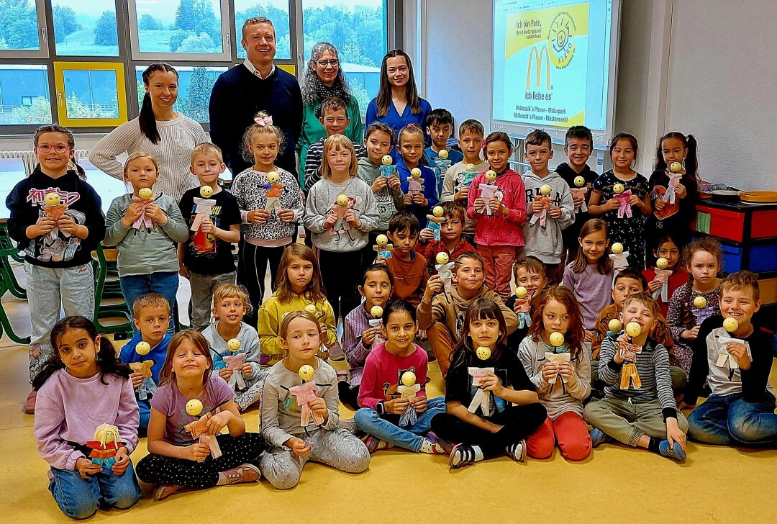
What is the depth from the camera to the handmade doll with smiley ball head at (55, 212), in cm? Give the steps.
Edge pixels: (47, 192), (56, 238)
Real size across the line of sight ≈ 24.4 cm
Size in pixels = √((56 - 47)² + (238 - 192)²) = 47 px
Focal length ≈ 730 px
Distance = focal length · real size / size in pixels = 730 · 24.4 / 47 = 379.0 cm
